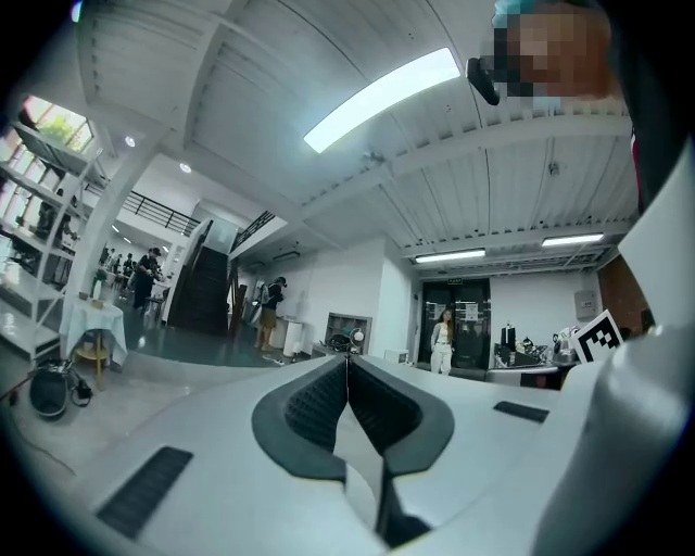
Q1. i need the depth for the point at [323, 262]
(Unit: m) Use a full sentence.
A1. From the viewpoint of this photo, the point at [323, 262] is 4.23 m away.

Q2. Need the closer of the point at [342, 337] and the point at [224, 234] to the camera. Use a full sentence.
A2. Measured from the camera, the closer of the point at [342, 337] and the point at [224, 234] is the point at [342, 337].

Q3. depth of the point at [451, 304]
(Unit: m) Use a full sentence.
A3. In this image, the depth of the point at [451, 304] is roughly 4.49 m.

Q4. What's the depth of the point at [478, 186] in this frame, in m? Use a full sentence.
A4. The depth of the point at [478, 186] is 1.73 m.

